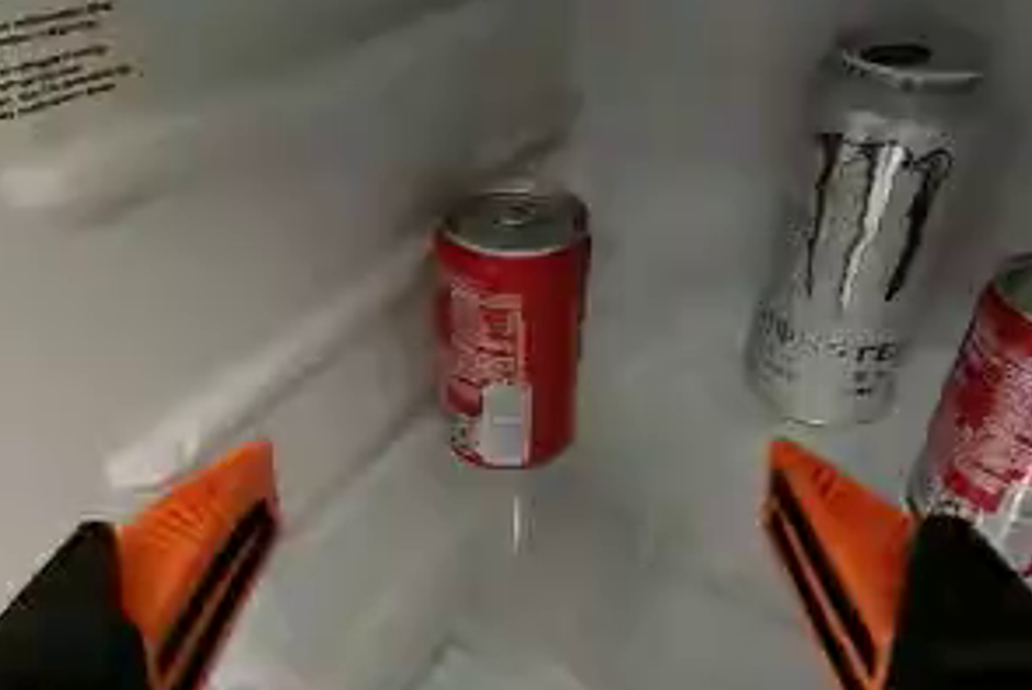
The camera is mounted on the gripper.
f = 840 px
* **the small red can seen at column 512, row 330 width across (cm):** 5.2
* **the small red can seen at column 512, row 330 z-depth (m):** 0.294
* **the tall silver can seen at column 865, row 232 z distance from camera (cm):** 30.2
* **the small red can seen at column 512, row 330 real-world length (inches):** 4.3
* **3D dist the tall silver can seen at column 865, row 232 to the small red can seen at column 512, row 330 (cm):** 13.2
